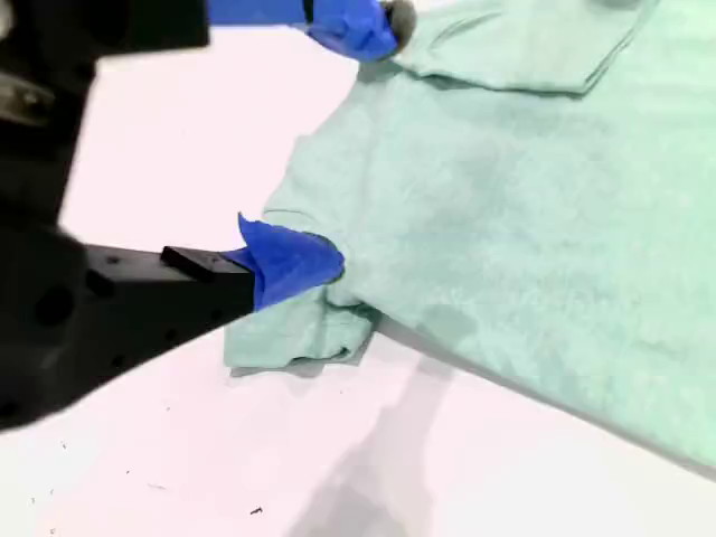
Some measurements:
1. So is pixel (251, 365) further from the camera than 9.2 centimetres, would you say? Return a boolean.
True
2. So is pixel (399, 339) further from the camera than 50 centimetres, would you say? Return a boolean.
False
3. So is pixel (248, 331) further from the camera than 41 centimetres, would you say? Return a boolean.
False
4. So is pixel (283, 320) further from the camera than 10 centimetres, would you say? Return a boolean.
True
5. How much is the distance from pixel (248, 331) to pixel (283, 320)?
2.0 centimetres
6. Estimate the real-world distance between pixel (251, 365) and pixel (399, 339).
7.5 centimetres
